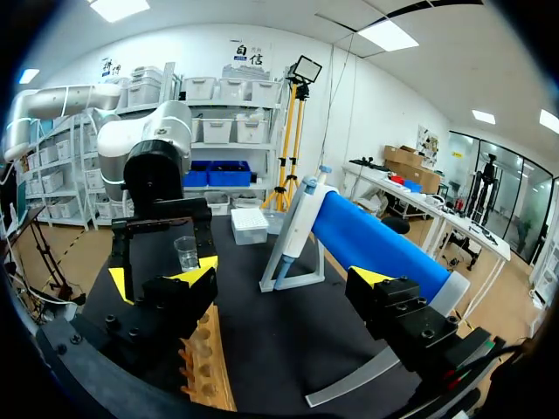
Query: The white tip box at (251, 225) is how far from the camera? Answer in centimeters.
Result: Approximately 55.3 centimeters.
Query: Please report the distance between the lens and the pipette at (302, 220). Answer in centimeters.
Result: 26.1 centimeters from the camera.
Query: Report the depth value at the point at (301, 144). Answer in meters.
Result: 2.404 meters, roughly.
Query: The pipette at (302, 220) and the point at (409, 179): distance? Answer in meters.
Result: Close to 3.033 meters.
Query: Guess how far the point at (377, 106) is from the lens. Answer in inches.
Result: Roughly 98.9 inches from the viewpoint.
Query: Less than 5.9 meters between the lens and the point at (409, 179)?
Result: yes
